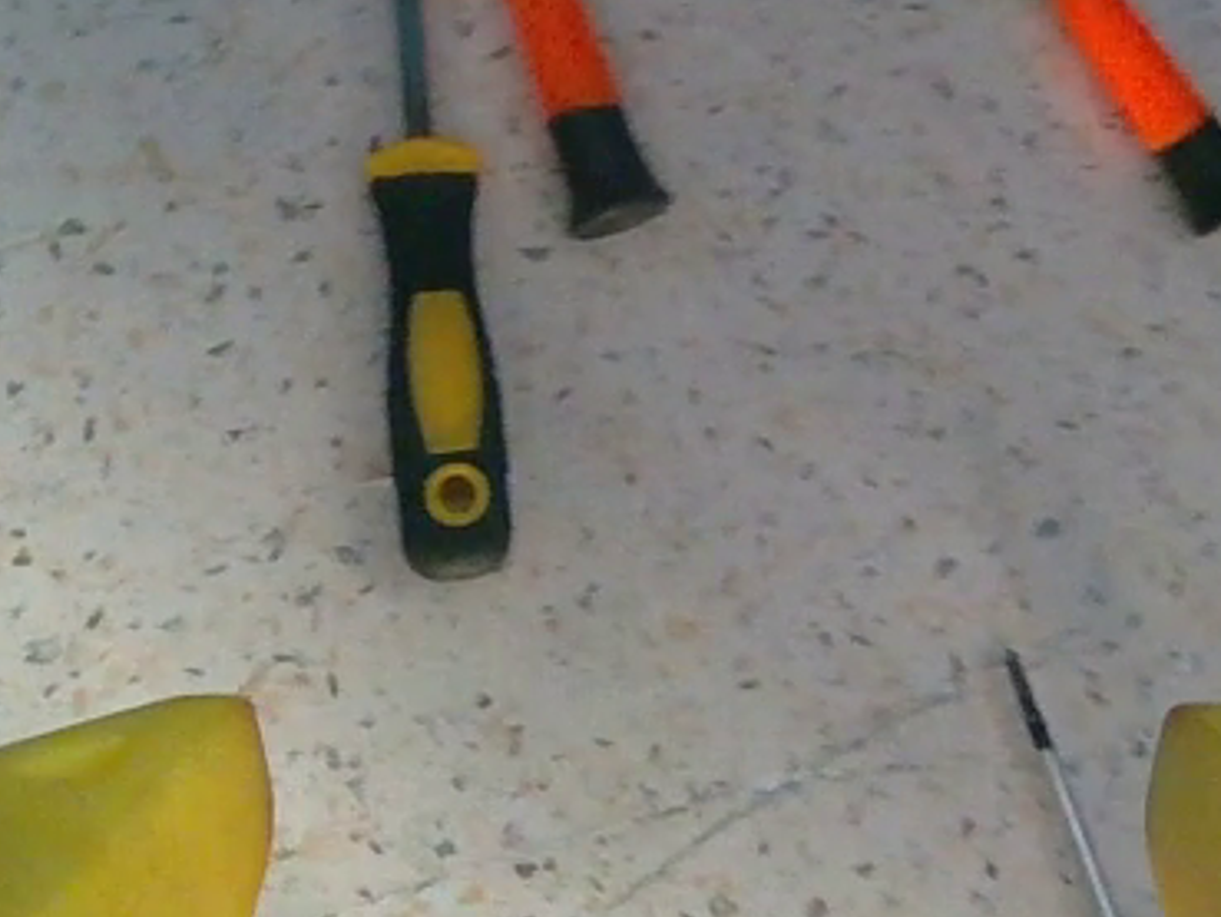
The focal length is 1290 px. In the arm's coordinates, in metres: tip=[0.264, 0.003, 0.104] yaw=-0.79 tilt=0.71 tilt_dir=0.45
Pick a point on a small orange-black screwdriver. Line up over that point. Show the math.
Small orange-black screwdriver: pixel (1086, 865)
Spot straight below the gripper: (533, 663)
Error right in the image ≈ 0.086 m
Error up in the image ≈ -0.031 m
Image right, in the arm's axes = (cos(yaw), sin(yaw)) = (cos(-0.79), sin(-0.79)) = (0.704, -0.710)
Image up, in the arm's axes = (-sin(yaw), cos(yaw)) = (0.710, 0.704)
Move = error right × image right + error up × image up = 0.086 × (0.704, -0.710) + (-0.031) × (0.710, 0.704) = (0.039, -0.083) m
New position = tip + move = (0.264, 0.003) + (0.039, -0.083) = (0.303, -0.080) m
Length of the move = √(0.039² + (-0.083)²) = 0.092 m
Lined up already (within 0.02 m)? 0.092 ≥ 0.02, so no
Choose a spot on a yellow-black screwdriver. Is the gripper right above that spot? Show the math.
Yellow-black screwdriver: pixel (435, 352)
Spot straight below the gripper: (533, 663)
Error right in the image ≈ -0.016 m
Error up in the image ≈ 0.042 m
Image right, in the arm's axes = (cos(yaw), sin(yaw)) = (cos(-0.79), sin(-0.79)) = (0.704, -0.710)
Image up, in the arm's axes = (-sin(yaw), cos(yaw)) = (0.710, 0.704)
Move = error right × image right + error up × image up = -0.016 × (0.704, -0.710) + 0.042 × (0.710, 0.704) = (0.019, 0.041) m
New position = tip + move = (0.264, 0.003) + (0.019, 0.041) = (0.283, 0.044) m
Length of the move = √(0.019² + 0.041²) = 0.045 m
Lined up (within 0.02 m)? 0.045 ≥ 0.02, so no
